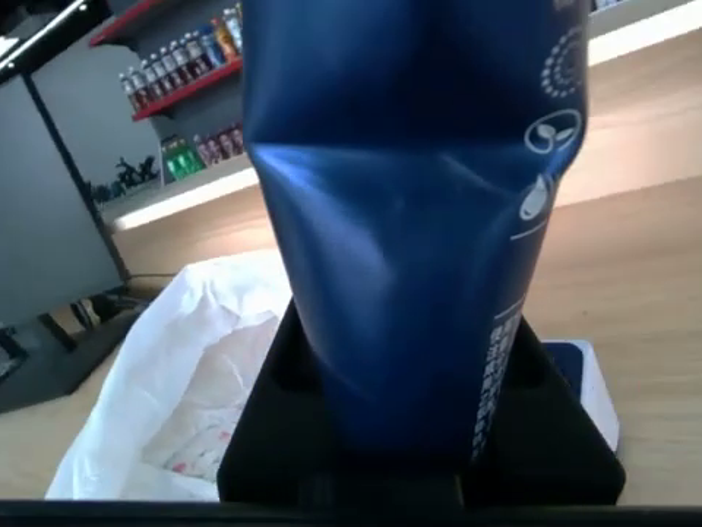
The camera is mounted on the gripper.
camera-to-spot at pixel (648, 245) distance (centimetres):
40.4
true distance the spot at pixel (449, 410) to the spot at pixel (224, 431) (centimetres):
40.9
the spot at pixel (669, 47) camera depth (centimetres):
40.5
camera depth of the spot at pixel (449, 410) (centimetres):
6.5
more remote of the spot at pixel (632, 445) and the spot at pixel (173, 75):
spot at pixel (173, 75)
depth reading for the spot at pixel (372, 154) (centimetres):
4.8
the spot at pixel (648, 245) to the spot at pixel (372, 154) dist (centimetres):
43.7
